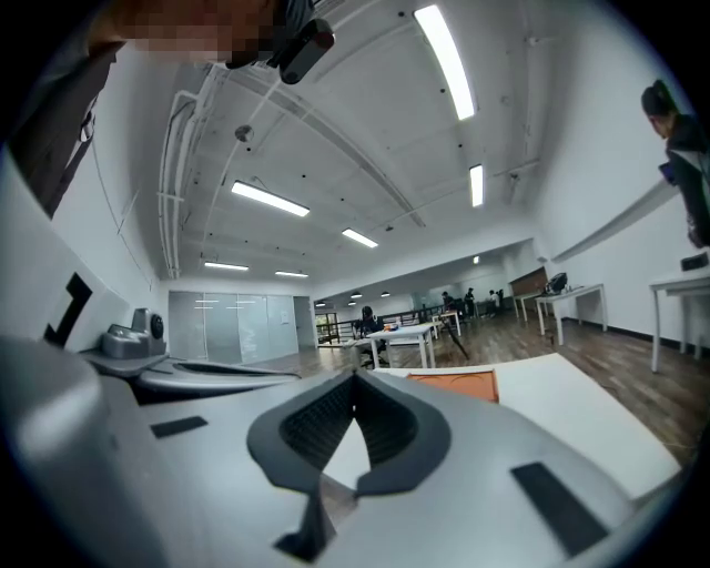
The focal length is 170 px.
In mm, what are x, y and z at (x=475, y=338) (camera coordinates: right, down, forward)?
(2808, 1205, 3409)

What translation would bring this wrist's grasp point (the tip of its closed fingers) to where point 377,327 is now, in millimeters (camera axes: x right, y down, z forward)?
(377, 657, 2828)

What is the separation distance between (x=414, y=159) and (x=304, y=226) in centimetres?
299.3

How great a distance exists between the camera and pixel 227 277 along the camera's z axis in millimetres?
4614

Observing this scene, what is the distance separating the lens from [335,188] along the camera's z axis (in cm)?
300.2

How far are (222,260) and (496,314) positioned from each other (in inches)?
362.07

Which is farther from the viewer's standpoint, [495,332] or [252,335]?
[252,335]

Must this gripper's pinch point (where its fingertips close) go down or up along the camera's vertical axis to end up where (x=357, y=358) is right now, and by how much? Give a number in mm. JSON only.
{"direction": "down", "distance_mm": 1152}

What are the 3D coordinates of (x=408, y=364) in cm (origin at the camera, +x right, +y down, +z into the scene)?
(95.5, 140.9, 286.7)

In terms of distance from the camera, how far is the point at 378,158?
230.5cm

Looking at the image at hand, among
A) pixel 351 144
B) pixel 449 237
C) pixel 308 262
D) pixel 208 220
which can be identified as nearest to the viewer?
pixel 351 144

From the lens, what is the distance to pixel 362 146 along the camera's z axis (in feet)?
6.80

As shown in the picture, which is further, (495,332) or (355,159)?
(495,332)

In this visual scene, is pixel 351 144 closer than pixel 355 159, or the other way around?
pixel 351 144

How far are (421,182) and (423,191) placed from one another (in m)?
0.29

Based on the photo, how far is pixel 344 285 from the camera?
6.15 metres

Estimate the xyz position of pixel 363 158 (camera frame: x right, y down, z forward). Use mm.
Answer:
(94, -1946, 2133)

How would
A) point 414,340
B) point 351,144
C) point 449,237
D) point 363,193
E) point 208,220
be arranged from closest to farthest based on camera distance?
point 351,144 < point 208,220 < point 363,193 < point 449,237 < point 414,340

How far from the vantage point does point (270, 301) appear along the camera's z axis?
5.60 m

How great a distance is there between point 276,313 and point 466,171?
6739 millimetres

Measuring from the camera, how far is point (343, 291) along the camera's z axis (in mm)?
6031

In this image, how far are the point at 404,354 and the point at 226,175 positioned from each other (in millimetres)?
5009

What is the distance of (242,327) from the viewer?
15.163ft

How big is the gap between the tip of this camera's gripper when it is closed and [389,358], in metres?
3.02

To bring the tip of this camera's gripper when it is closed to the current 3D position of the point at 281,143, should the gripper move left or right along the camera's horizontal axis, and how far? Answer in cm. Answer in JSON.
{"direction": "left", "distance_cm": 110.2}

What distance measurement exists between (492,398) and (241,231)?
5.04 metres

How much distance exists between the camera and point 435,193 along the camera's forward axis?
3220 millimetres
